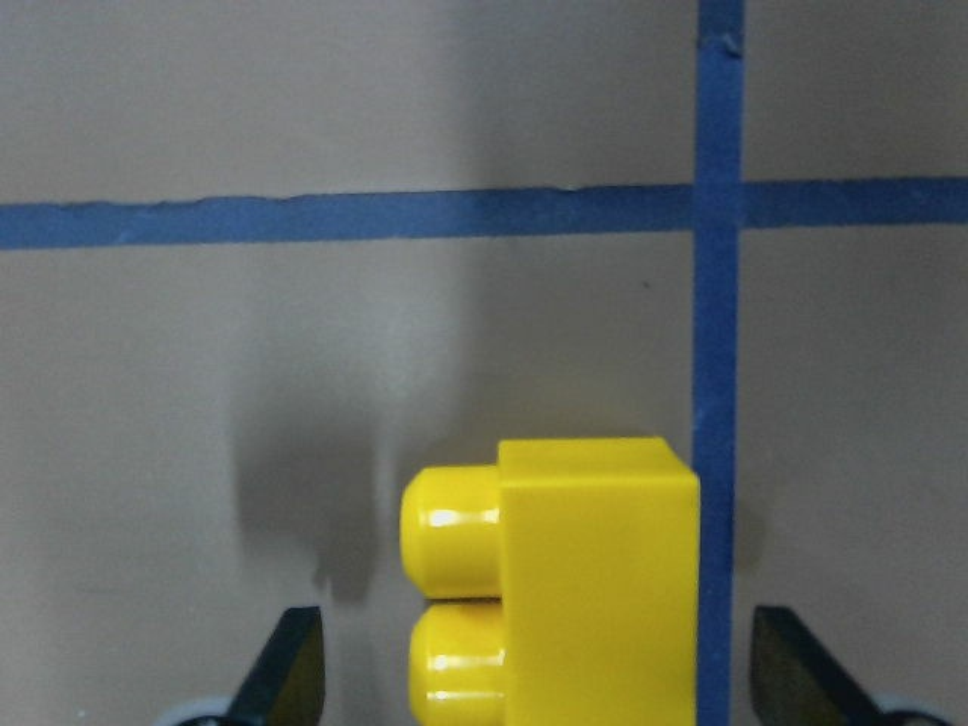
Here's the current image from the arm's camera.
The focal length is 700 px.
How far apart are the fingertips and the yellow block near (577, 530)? 1.4 in
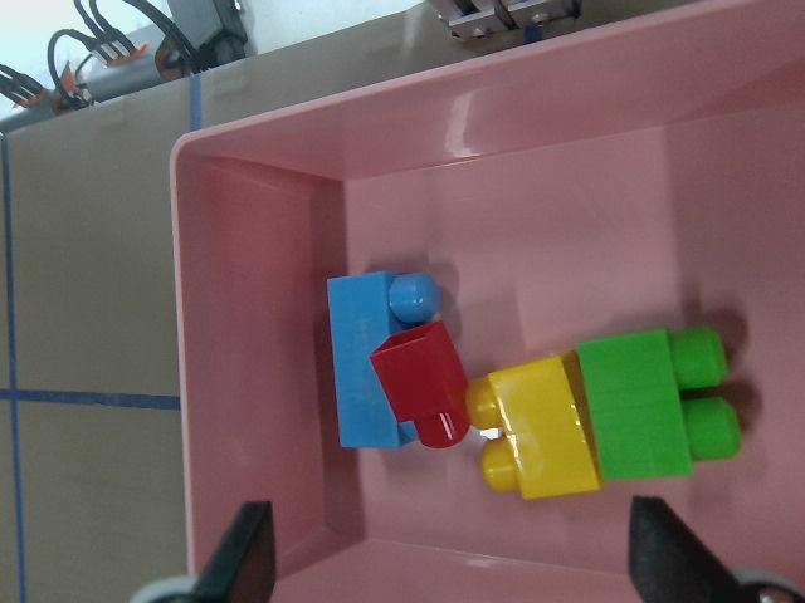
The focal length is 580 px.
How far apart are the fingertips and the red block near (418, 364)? 5.0 in
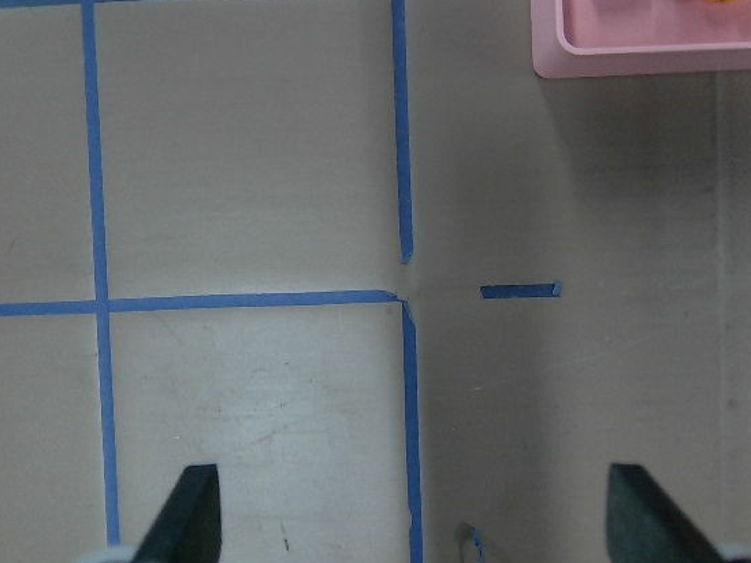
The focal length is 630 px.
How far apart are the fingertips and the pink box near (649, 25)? 17.1 in
